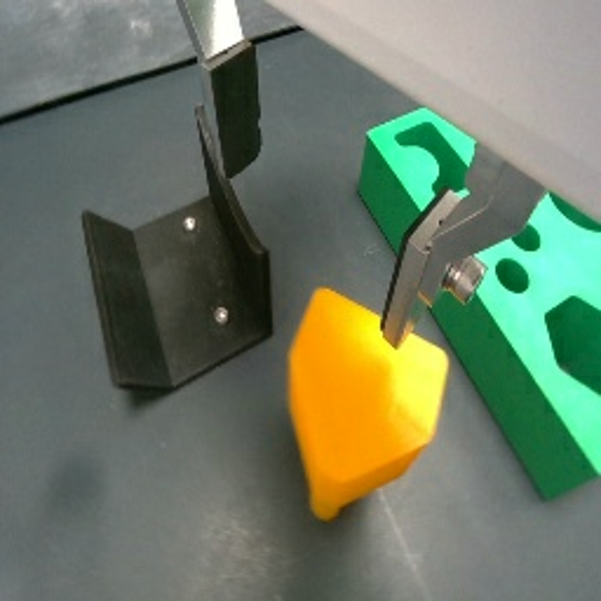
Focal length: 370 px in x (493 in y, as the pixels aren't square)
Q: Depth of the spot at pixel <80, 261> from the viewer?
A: about 30.2 cm
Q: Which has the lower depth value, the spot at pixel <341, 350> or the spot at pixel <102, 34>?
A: the spot at pixel <341, 350>
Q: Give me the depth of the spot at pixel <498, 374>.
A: about 23.4 cm
